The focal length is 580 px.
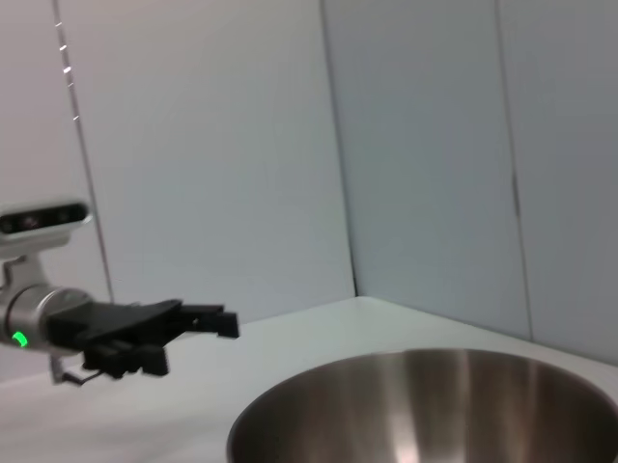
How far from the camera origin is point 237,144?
3.048 feet

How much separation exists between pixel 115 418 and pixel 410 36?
603mm

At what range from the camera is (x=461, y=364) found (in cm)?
43.1

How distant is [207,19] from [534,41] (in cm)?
49.3

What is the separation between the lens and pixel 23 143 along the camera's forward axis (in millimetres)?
786

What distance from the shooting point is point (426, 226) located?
84.7cm

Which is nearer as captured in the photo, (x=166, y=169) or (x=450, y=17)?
(x=450, y=17)

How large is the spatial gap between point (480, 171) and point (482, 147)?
1.20 inches

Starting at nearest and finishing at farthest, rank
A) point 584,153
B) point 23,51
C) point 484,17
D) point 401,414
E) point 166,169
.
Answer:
point 401,414, point 584,153, point 484,17, point 23,51, point 166,169

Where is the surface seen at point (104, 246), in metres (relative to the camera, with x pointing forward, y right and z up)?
(0.846, -0.303, -0.020)

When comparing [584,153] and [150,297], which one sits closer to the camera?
[584,153]

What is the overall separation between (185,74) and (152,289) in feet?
1.076

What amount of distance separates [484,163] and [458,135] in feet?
0.183

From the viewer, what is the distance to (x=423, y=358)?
440 millimetres

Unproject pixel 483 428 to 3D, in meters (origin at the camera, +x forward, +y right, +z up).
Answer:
(0.410, 0.117, -0.137)

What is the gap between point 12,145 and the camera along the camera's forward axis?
780mm

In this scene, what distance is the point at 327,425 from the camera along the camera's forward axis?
0.418m

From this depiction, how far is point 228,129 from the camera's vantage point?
92.0 cm

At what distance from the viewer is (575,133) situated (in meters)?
0.603

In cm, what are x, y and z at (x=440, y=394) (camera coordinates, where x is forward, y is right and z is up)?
(42.8, 9.1, -11.8)

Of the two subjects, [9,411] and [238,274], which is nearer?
[9,411]

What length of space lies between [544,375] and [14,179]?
0.698 meters

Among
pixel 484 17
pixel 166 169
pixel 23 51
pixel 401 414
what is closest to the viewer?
pixel 401 414
